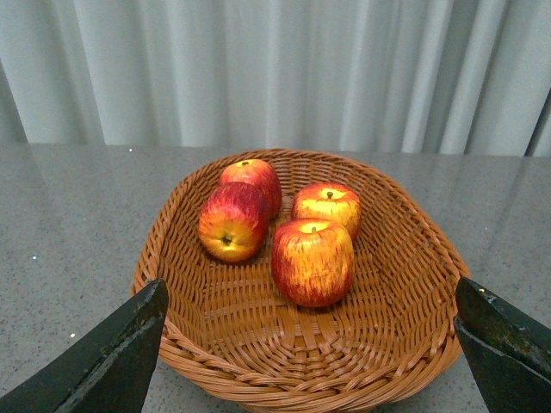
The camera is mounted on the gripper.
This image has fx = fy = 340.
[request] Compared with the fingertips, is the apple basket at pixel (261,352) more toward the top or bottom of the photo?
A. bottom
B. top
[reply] A.
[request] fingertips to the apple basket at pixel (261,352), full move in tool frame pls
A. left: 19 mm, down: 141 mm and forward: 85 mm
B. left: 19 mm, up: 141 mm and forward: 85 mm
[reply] A.
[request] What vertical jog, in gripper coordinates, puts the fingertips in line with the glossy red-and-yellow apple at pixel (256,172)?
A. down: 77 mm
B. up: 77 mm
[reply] A.
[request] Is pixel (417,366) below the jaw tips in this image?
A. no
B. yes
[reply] B.
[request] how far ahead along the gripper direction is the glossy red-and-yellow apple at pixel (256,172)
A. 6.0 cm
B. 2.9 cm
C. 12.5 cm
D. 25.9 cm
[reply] D.
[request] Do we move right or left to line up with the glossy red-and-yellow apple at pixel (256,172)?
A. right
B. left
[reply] B.
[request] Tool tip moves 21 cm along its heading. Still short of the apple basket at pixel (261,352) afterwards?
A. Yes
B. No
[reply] B.
